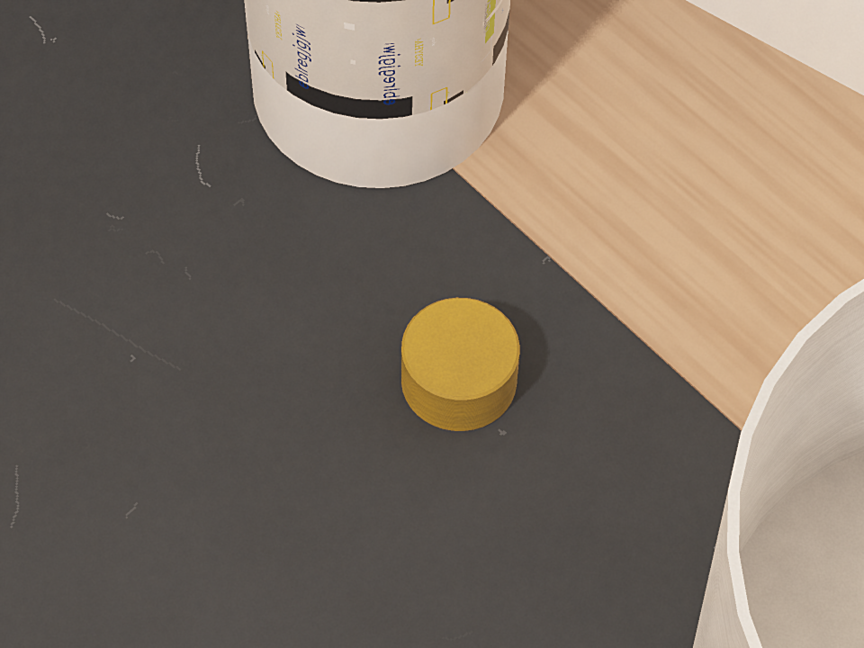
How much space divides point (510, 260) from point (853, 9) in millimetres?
143

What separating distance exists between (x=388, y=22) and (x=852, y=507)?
20.8cm

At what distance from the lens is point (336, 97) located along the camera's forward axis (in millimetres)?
725

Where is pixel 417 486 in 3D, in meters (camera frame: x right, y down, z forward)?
(-0.005, 0.051, 0.710)

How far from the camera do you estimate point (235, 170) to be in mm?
770

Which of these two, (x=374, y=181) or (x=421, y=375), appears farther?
(x=374, y=181)

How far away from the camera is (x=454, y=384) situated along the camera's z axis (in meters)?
0.703

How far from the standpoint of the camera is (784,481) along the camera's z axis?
0.688 m

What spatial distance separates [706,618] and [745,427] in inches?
2.60

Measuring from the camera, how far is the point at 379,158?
0.751 meters

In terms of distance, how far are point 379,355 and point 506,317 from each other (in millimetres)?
46

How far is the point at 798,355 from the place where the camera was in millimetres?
607

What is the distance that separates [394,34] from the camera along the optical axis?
2.278 ft

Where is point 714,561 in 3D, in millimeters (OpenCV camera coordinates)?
(77, 64, 612)

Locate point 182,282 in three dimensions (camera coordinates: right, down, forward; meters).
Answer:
(-0.083, -0.014, 0.747)

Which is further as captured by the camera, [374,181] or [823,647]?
[374,181]

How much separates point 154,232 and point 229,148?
0.137 feet

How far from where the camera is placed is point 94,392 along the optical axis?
72.5 cm

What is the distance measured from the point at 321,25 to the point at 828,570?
0.750ft

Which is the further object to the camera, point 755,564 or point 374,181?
point 374,181

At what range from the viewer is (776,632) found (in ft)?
2.234
